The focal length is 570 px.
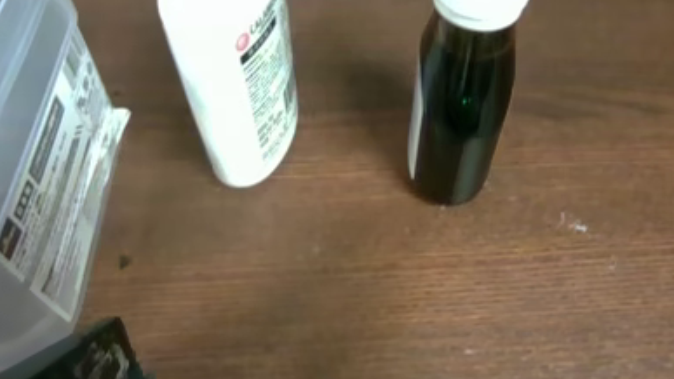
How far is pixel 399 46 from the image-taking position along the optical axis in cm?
29.1

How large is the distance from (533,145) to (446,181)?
2.40 inches

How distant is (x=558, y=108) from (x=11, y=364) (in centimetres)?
24.6

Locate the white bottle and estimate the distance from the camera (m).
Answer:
[230, 66], 0.185 m

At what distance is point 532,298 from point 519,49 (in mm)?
139

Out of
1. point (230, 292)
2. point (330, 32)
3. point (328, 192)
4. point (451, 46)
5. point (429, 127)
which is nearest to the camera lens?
point (451, 46)

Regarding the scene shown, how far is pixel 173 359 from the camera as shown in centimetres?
21.0

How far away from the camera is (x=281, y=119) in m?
0.227

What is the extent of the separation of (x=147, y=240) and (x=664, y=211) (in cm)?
21.6

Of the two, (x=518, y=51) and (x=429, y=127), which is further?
(x=518, y=51)

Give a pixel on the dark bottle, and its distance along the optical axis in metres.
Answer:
(469, 66), 0.175 metres

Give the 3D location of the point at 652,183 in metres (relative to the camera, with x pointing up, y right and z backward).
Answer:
(0.002, 0.142, -0.240)

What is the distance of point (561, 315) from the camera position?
0.210m

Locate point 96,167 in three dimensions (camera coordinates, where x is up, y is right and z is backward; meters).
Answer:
(0.009, -0.095, -0.239)

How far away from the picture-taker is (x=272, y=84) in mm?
205

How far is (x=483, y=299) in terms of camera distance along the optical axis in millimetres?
215

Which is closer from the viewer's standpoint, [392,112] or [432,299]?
[432,299]

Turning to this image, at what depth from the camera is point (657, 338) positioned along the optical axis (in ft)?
0.669

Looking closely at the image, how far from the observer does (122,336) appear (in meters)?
0.094
